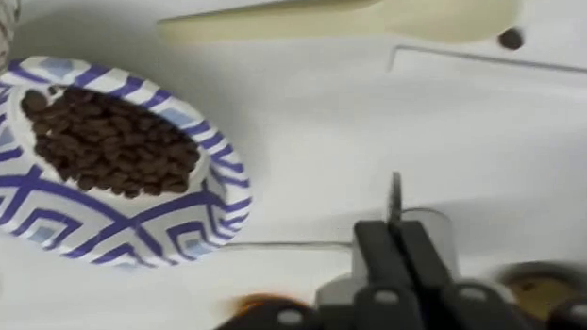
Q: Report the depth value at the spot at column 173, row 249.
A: 365 millimetres
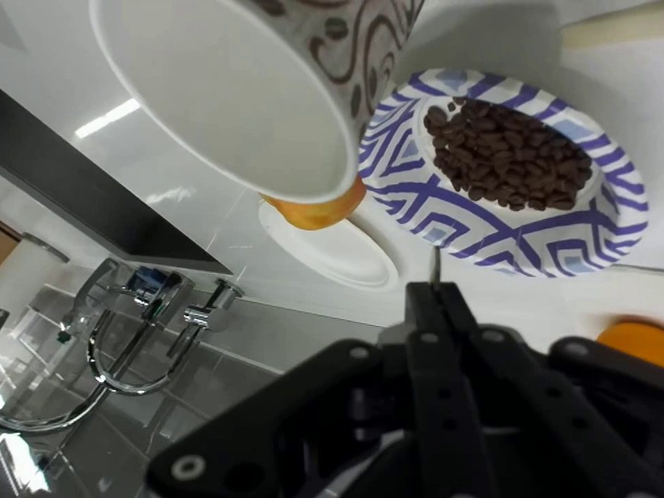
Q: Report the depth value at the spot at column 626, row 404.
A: 108 millimetres
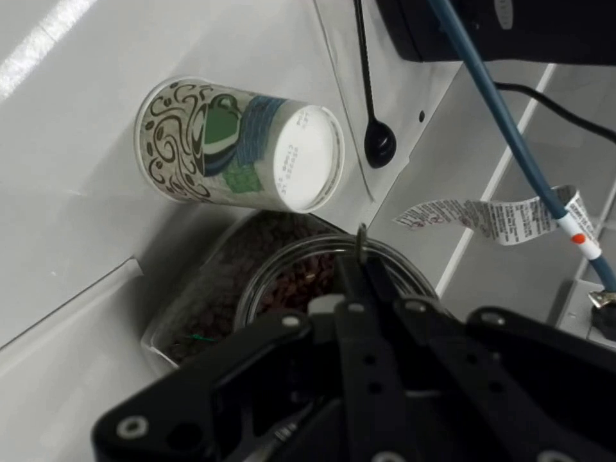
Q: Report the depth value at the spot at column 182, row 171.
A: 284 millimetres
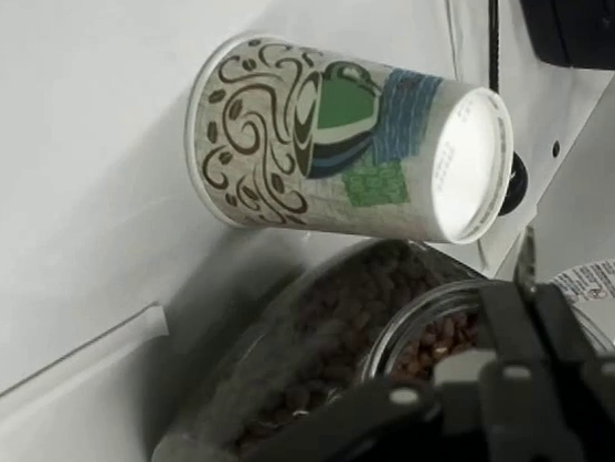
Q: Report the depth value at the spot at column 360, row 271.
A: 347 millimetres
